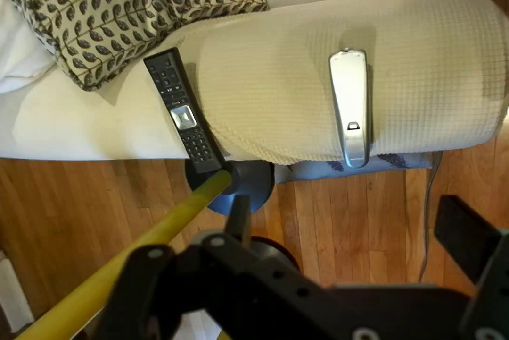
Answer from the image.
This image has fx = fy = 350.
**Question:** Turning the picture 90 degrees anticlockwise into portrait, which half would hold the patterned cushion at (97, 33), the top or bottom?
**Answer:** bottom

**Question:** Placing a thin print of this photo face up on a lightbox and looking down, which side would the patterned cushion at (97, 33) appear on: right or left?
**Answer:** left

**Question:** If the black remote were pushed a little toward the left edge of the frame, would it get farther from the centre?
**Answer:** yes

